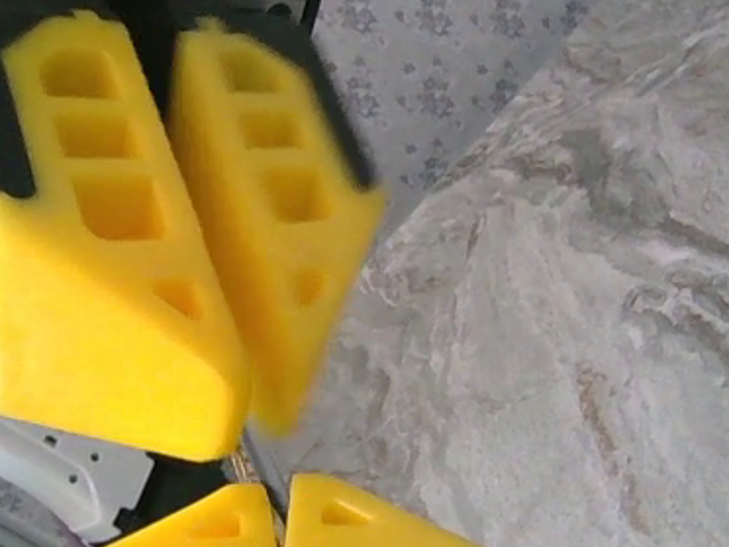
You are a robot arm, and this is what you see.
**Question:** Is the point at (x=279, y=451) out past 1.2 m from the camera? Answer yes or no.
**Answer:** no

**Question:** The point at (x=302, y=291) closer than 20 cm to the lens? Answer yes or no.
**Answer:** yes

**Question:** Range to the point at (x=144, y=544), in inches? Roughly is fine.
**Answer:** 3 in or so.

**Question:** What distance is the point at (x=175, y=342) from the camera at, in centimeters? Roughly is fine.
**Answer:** 9 cm.

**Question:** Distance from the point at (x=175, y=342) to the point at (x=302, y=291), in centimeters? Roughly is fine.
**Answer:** Best guess: 2 cm.

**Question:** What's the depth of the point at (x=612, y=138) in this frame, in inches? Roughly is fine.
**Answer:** Close to 25 in.

